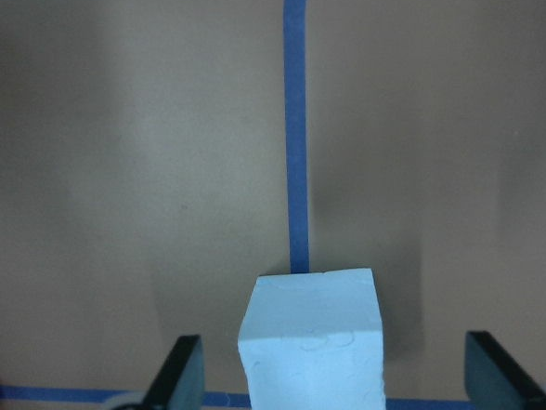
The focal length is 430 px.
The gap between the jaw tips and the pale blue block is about 0.025 metres.
